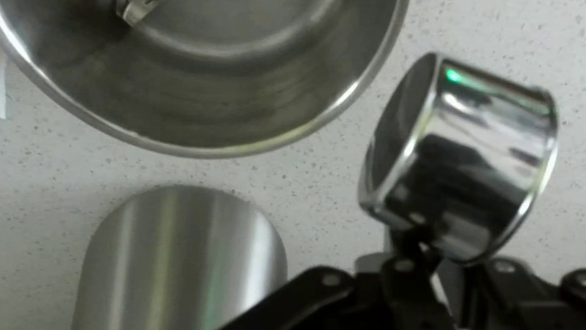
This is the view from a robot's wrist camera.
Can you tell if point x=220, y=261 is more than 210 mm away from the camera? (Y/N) Y
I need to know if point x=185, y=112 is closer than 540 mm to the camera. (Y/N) Y
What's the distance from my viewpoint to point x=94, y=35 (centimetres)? Roughly 27.5 cm
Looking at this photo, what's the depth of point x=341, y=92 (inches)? Roughly 9.1 in
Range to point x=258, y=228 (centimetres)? Roughly 39.1 cm
